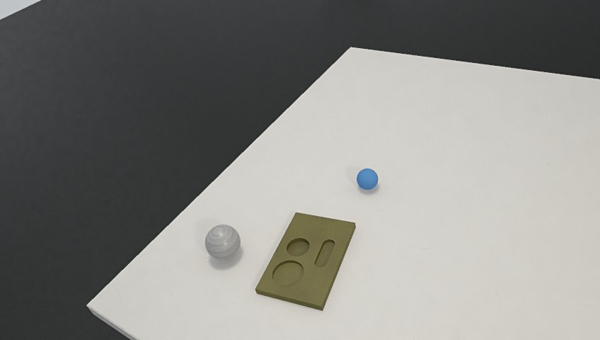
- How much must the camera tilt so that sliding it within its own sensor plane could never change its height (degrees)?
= 50
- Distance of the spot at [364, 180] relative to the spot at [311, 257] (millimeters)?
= 169
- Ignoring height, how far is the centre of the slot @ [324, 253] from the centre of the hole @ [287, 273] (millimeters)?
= 65
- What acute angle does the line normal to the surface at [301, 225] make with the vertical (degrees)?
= 0
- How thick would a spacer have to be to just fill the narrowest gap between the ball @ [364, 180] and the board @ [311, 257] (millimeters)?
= 78
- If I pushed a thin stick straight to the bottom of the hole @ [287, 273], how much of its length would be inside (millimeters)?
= 6
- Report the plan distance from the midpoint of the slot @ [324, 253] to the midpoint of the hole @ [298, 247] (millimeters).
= 46
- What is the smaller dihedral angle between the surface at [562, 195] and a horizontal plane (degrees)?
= 0
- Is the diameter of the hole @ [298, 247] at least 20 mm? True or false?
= true
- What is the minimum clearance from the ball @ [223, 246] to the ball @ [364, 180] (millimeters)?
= 223
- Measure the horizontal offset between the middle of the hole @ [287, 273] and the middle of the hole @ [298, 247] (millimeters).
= 51
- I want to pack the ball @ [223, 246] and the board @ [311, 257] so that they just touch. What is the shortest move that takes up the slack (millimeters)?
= 56
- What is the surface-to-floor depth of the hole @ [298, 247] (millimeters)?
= 9
